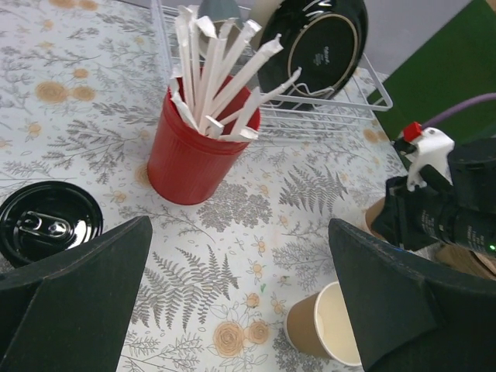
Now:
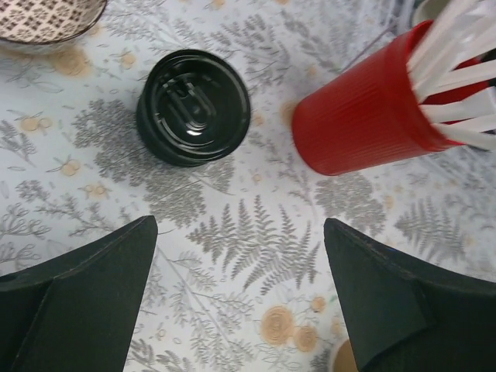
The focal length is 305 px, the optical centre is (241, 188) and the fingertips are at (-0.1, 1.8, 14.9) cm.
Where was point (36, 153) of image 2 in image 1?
out of view
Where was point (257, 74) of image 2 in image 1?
[100, 163]
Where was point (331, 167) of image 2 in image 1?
[199, 194]
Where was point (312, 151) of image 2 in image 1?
[179, 192]
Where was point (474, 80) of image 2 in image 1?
[235, 91]
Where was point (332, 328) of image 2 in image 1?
[275, 310]
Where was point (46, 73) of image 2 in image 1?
out of view
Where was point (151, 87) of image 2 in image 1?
[1, 236]
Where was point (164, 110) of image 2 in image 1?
[29, 244]
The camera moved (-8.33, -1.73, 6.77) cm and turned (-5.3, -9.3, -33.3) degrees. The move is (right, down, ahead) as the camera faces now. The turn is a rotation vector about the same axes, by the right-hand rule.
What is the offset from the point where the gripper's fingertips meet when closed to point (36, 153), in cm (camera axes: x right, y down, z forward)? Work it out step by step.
Match in image 1: out of view, so can't triangulate
Depth ≈ 25.1 cm
Right of the camera ≈ -17.2 cm
Down from the camera ≈ -3.0 cm
From the fingertips = (right, down, depth) - fingertips = (-17.2, -3.0, 25.1) - (-0.1, 1.8, 14.9) = (-17.1, -4.8, 10.2) cm
Is that point where the fingertips would close? no
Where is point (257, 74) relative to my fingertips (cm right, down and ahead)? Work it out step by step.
Match in image 1: (100, 163)
Lens distortion: small
Corrected for the turn = (100, 163) rotated by (5.3, 9.3, 33.3) degrees = (194, 80)
Shift in x = 194 - 257 = -63 px
Pixels from centre = 194 - 241 = -47 px
Depth = (focal length · move right - pixels from centre · move ahead) / shift = (305 · (-8.33) - (-47) · 6.77) / (-63) = (-2540.65 - (-318.19)) / (-63) = -2222.46 / (-63) = 35.3 cm
Right of the camera ≈ 1.8 cm
Down from the camera ≈ -13.3 cm
From the fingertips = (right, down, depth) - fingertips = (1.8, -13.3, 35.3) - (-0.1, 1.8, 14.9) = (1.9, -15.1, 20.4) cm
Is that point where the fingertips would close? no
